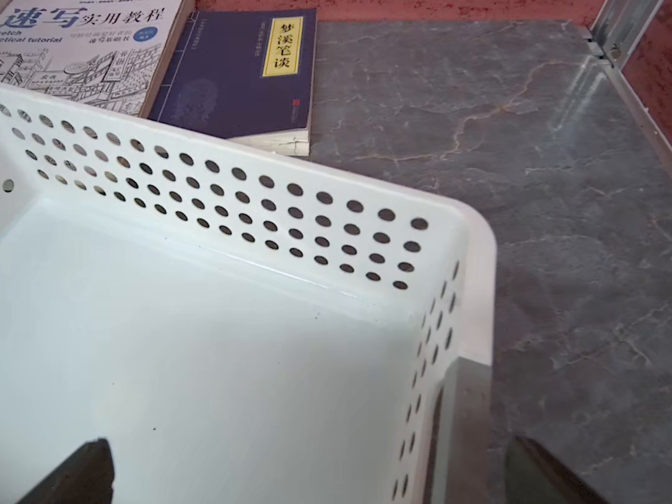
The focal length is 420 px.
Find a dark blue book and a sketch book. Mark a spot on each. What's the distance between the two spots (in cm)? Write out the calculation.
Dark blue book: pixel (241, 77), depth ≈ 35.5 cm
Sketch book: pixel (81, 45), depth ≈ 38.0 cm
Gap in the image plane ≈ 15.4 cm
Depth gap = 38.0 − 35.5 = 2.5 cm
Straight-line distance = √(gap in the image plane² + depth gap²) = √(15.4² + 2.5²) = 15.6 cm
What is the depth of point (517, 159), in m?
0.305
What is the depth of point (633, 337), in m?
0.227
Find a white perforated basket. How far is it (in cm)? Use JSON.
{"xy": [228, 200], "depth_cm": 22.8}
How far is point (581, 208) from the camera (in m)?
0.278
